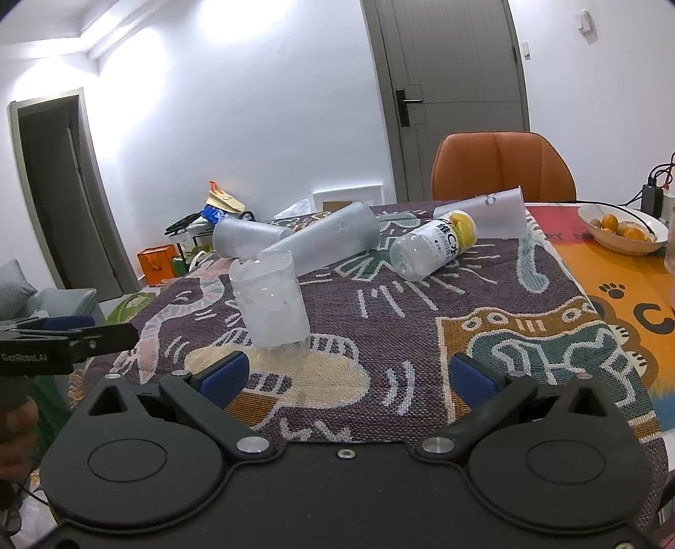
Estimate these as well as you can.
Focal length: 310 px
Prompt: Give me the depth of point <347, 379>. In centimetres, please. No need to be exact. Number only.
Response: 28

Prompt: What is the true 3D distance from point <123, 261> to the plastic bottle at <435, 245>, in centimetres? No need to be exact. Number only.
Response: 294

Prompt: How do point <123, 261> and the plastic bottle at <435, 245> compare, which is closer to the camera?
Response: plastic bottle at <435, 245>

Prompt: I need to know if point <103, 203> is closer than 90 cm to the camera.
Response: No

